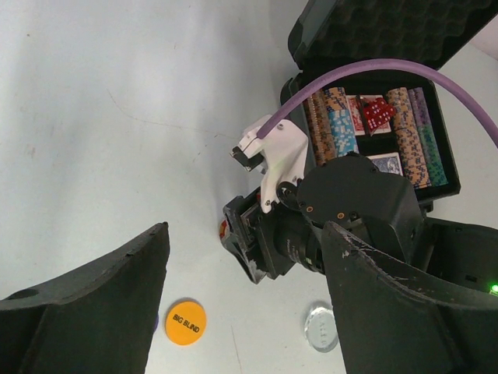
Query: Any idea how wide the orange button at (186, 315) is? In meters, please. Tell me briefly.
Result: The breadth of the orange button at (186, 315) is about 0.046 m.
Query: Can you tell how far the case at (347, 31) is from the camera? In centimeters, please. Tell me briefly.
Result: The distance between the lens and the case at (347, 31) is 43.6 cm.
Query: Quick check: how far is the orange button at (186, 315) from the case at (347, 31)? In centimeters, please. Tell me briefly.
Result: The orange button at (186, 315) and the case at (347, 31) are 40.7 cm apart.
